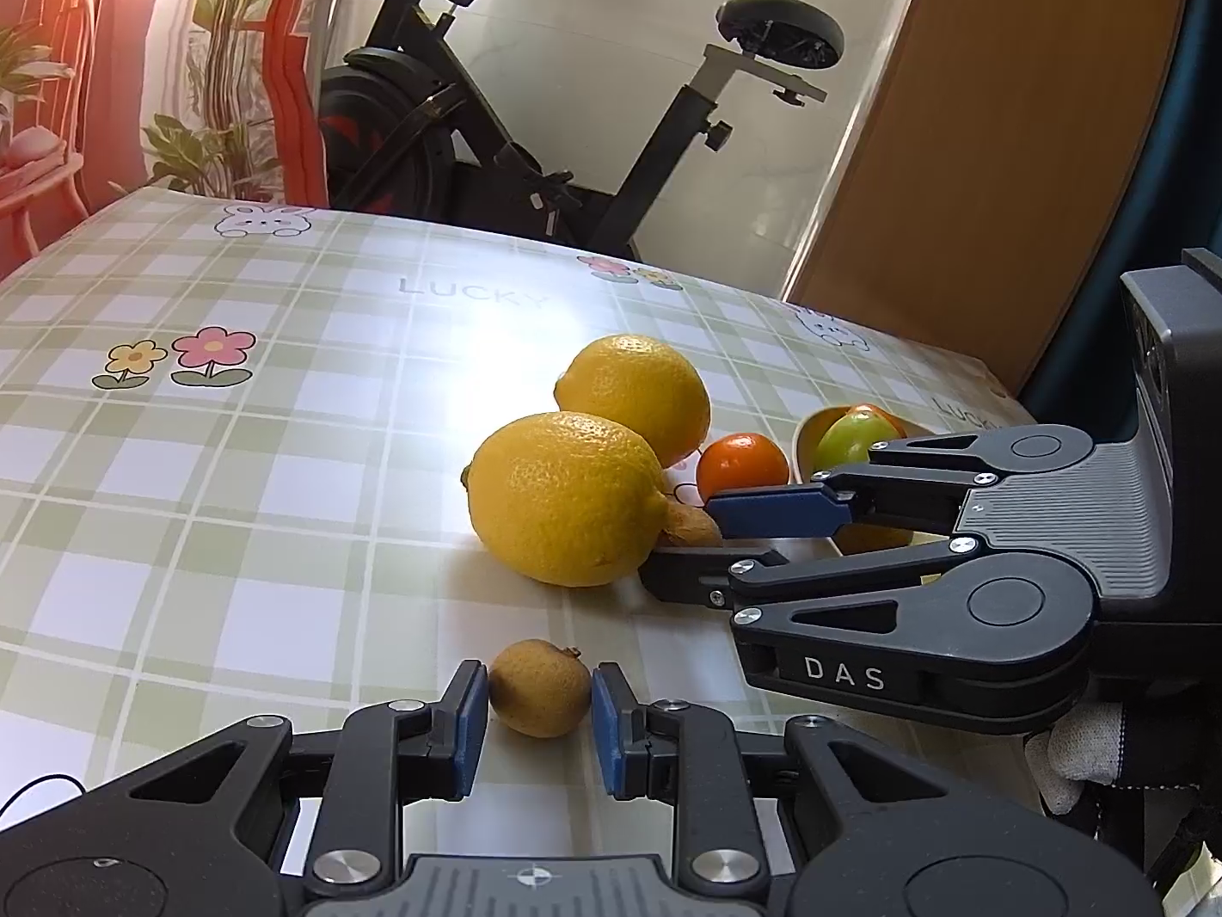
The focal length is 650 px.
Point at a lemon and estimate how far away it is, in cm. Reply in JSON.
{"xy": [632, 380], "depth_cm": 23.4}
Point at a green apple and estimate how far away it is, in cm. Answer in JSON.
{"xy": [847, 443], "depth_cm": 26.1}
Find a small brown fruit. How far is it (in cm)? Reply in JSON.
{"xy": [541, 683], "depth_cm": 15.1}
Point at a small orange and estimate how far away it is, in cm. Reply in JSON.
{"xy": [742, 458], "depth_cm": 24.4}
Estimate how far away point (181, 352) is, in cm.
26.1
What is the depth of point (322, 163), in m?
1.023
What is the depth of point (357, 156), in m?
1.064
